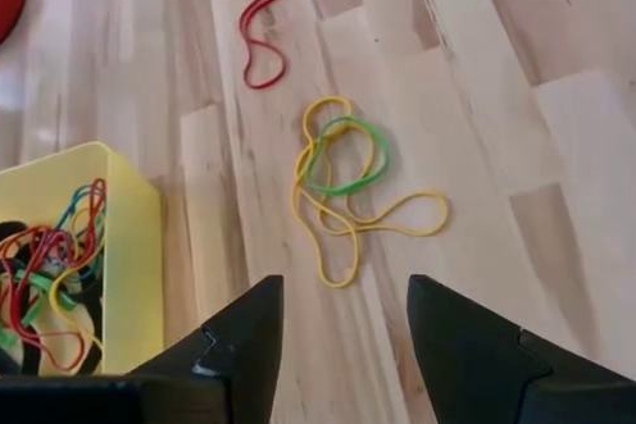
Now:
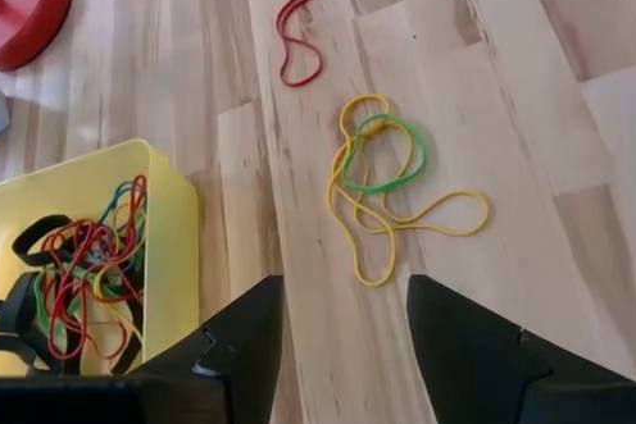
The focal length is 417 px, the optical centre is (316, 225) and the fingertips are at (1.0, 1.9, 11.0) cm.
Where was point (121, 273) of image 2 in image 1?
[79, 280]
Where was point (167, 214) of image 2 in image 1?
[128, 218]
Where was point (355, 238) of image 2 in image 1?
[319, 241]
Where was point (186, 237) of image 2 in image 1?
[149, 242]
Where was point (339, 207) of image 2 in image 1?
[303, 209]
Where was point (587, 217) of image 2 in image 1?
[541, 215]
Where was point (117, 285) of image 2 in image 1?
[76, 292]
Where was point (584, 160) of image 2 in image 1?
[537, 162]
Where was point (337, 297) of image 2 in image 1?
[302, 300]
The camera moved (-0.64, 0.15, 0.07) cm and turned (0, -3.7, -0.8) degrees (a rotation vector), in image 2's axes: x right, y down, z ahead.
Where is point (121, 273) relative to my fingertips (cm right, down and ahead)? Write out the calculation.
Same point in image 1: (79, 280)
Lens distortion: small
Corrected for the turn = (79, 280) rotated by (0, 3.7, 0.8) degrees = (113, 275)
Disparity in x = 113 - 121 = -8 px, too small to triangulate
Estimated depth ≈ 32.1 cm
Right of the camera = (x - centre x) · depth / focal length = (121 - 316) · 32.1 / 417 = -15.0 cm
Down from the camera = (y - centre y) · depth / focal length = (273 - 225) · 32.1 / 417 = 3.7 cm
Offset = (right, down, depth) - fingertips = (-15.0, 3.7, 32.1) - (1.0, 1.9, 11.0) = (-16.0, 1.8, 21.1) cm
Would closing now pinch that exact spot? no
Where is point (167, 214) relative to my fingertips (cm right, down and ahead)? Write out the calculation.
Same point in image 1: (128, 218)
Lens distortion: small
Corrected for the turn = (128, 218) rotated by (0, 3.7, 0.8) degrees = (160, 216)
Disparity in x = 160 - 167 = -7 px, too small to triangulate
Estimated depth ≈ 29.3 cm
Right of the camera = (x - centre x) · depth / focal length = (167 - 316) · 29.3 / 417 = -10.5 cm
Down from the camera = (y - centre y) · depth / focal length = (214 - 225) · 29.3 / 417 = -0.8 cm
Offset = (right, down, depth) - fingertips = (-10.5, -0.8, 29.3) - (1.0, 1.9, 11.0) = (-11.5, -2.7, 18.3) cm
Would closing now pinch that exact spot? no
